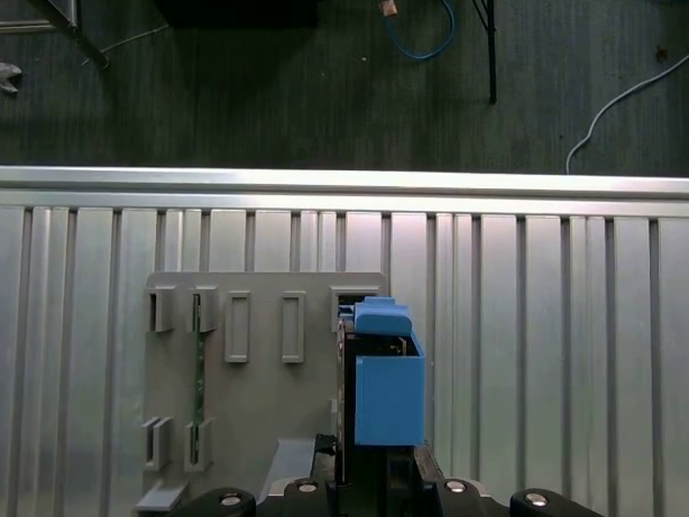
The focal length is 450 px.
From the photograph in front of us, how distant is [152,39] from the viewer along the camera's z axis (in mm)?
1253

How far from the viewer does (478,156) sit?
1.236m

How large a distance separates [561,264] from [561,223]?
37mm

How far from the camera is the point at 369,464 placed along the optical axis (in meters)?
0.125

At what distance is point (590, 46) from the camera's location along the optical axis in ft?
4.162

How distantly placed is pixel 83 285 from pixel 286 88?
99.5 centimetres

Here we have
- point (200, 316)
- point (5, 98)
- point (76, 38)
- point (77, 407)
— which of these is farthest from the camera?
point (5, 98)

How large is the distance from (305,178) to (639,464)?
0.383 metres

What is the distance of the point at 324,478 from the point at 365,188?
0.988ft

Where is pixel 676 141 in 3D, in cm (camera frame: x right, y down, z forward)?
(93.9, -33.1, 124.7)

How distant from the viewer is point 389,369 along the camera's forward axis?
0.120 m

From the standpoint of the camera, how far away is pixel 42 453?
1.235 ft

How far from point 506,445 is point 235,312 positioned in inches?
10.24

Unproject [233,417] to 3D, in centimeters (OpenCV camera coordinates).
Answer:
(-9.3, 13.4, 37.1)

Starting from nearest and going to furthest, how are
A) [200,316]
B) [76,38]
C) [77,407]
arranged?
[200,316]
[77,407]
[76,38]

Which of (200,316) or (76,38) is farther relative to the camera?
(76,38)

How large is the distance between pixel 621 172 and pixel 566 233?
3.438ft

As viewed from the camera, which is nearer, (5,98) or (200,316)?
(200,316)

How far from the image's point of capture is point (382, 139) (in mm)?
1235

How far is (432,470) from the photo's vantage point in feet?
0.390

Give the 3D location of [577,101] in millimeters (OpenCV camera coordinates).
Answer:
(660, -446, 1254)

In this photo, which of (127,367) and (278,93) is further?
(278,93)

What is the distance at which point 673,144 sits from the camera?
49.09 inches
